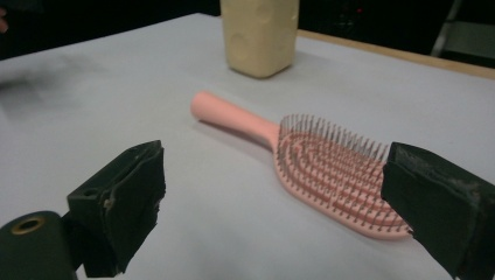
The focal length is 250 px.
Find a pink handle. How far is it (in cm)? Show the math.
Pixel: (214, 110)
Opposite edges: (232, 129), (241, 107)
Apparent span = √((241 − 232)² + (129 − 107)²) = 24 px
Real span ≈ 2.3 cm
Distance = focal length × real span ÷ apparent span = 250 × 2.3 ÷ 24 = 24.0 cm
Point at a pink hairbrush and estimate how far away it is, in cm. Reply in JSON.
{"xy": [328, 160], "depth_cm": 19.5}
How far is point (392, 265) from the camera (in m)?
0.150
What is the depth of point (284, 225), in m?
0.173
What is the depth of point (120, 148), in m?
0.243
